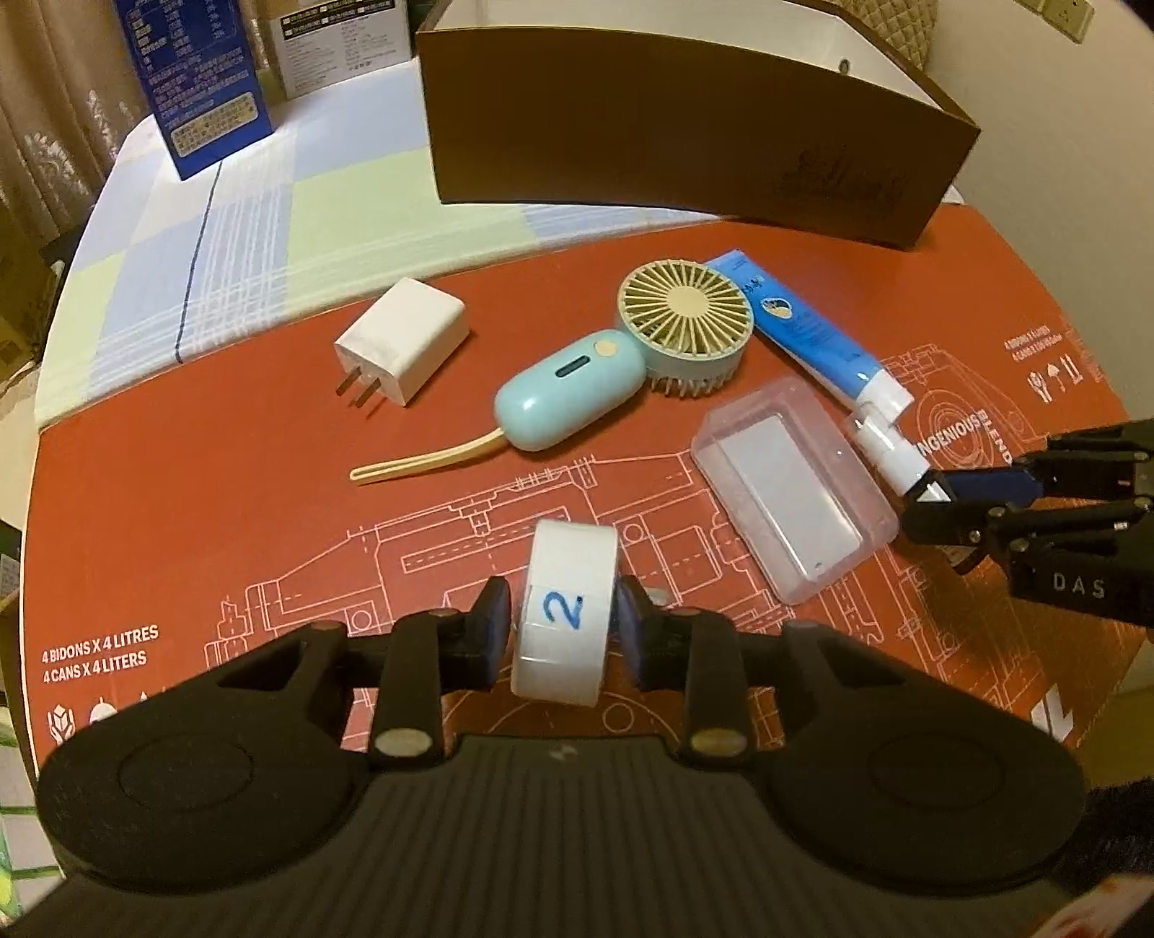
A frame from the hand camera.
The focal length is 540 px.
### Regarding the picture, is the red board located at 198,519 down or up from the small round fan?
down

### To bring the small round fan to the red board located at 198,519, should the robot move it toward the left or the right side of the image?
left

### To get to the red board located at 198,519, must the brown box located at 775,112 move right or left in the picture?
left

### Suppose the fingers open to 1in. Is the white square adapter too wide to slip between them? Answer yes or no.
yes

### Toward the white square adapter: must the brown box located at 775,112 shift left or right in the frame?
left

